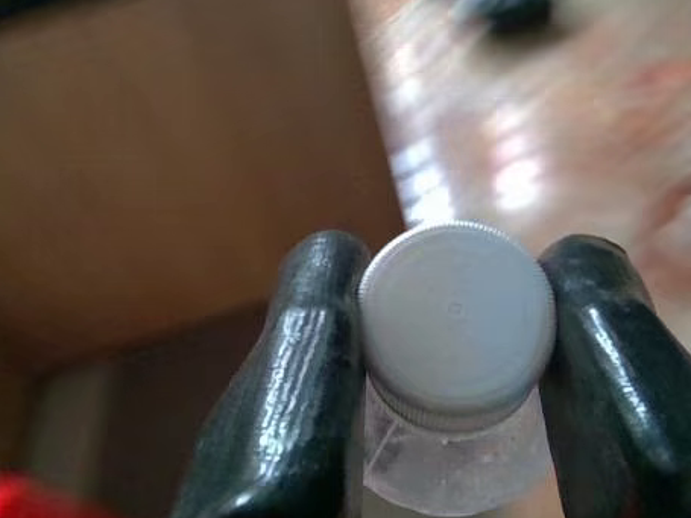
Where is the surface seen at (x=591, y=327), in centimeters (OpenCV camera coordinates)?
(3.2, 0.9, 7.7)

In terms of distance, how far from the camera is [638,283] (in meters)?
0.087

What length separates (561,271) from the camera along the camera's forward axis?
0.300 feet

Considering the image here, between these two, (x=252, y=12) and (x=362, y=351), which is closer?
(x=362, y=351)

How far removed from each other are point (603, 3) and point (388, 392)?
54.7 centimetres

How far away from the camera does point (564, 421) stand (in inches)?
3.22

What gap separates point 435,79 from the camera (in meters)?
0.500

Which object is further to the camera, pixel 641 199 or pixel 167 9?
pixel 167 9

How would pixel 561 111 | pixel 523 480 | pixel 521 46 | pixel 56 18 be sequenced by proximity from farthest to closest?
pixel 56 18 → pixel 521 46 → pixel 561 111 → pixel 523 480

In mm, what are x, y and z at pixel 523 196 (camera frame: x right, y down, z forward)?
(112, -39, 378)

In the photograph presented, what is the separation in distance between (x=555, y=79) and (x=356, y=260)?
41.7cm

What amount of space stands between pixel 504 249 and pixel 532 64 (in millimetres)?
438

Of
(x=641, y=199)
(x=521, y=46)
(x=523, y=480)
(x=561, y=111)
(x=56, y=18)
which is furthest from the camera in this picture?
(x=56, y=18)

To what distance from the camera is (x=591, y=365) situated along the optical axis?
0.073m

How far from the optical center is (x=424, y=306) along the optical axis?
0.088 metres

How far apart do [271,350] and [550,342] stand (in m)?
0.039

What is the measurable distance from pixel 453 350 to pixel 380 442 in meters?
0.029

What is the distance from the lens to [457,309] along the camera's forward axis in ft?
0.285

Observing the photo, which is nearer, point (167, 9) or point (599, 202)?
point (599, 202)

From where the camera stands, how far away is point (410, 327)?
86 mm

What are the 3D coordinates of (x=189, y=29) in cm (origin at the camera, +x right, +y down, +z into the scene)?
(-23.8, -35.2, 96.1)

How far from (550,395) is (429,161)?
35.1 centimetres

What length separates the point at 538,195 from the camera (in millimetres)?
374
